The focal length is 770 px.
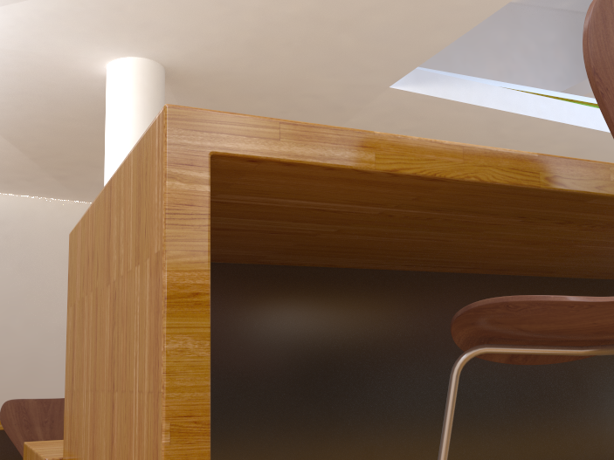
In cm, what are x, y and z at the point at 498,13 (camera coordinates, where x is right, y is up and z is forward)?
(326, 369, 1321)

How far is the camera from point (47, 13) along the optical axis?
5150 millimetres

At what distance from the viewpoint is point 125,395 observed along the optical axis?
0.92 m

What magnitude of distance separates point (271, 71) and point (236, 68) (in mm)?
275

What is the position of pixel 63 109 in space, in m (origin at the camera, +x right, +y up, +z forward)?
(-2.07, 1.02, 6.74)

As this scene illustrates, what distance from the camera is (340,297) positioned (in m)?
1.66

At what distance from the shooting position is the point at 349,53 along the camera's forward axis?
5.90 metres

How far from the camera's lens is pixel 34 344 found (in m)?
9.29

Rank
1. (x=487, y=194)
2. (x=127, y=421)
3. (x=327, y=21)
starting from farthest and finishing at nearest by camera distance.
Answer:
(x=327, y=21), (x=487, y=194), (x=127, y=421)

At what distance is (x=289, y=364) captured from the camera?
62.5 inches

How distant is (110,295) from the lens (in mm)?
1048

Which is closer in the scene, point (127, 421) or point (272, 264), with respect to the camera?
point (127, 421)

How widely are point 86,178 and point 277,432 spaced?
7708mm

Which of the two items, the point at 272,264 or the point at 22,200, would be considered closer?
the point at 272,264

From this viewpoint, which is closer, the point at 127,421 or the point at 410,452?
the point at 127,421

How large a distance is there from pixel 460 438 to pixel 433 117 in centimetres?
568

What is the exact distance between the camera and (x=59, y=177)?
874 cm

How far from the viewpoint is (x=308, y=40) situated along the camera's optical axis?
5669 mm

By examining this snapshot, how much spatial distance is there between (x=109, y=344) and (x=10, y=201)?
909cm

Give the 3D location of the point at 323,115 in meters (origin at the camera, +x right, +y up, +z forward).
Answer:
(0.15, 1.04, 7.09)

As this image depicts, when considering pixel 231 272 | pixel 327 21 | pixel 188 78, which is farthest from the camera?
pixel 188 78

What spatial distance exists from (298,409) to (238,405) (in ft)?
0.43

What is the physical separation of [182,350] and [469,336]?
0.39 metres
